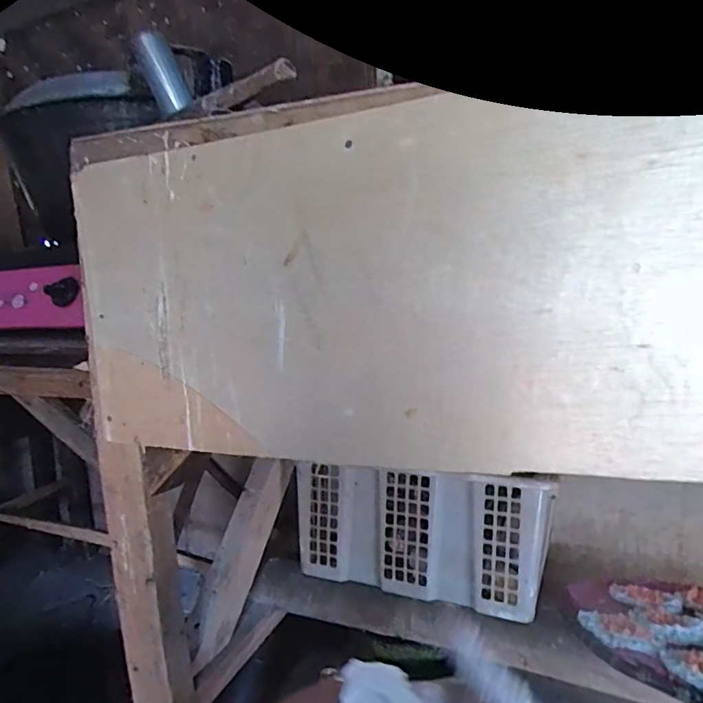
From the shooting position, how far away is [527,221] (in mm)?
332

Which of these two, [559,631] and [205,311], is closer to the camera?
[205,311]

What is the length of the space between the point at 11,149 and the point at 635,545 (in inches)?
50.94

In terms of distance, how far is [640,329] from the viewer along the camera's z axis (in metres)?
0.318

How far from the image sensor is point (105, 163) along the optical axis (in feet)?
1.582

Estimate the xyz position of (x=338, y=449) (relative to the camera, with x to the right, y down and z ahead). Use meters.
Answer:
(-0.010, 0.076, 0.398)

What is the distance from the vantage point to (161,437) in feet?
1.589

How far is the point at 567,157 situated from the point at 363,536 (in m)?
0.527

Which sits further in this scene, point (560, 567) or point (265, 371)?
point (560, 567)

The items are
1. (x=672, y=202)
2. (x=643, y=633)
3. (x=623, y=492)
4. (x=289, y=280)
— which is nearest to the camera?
(x=672, y=202)

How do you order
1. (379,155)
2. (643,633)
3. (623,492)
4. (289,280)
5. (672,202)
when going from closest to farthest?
(672,202) → (379,155) → (289,280) → (643,633) → (623,492)

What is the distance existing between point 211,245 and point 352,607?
0.517 m

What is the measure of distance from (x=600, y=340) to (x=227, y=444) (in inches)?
12.14

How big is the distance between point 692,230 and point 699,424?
0.382ft

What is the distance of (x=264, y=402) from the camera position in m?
0.429

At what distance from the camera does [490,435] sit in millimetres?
365

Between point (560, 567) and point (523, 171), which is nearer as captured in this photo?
point (523, 171)

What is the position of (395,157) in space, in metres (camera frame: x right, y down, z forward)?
(0.031, -0.137, 0.363)

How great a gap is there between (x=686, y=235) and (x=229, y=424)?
0.364m

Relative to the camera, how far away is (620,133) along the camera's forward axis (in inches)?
12.11

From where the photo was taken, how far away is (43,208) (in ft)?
2.889

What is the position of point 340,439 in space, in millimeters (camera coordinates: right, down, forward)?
(-8, 68, 397)

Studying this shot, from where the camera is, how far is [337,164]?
0.381 m
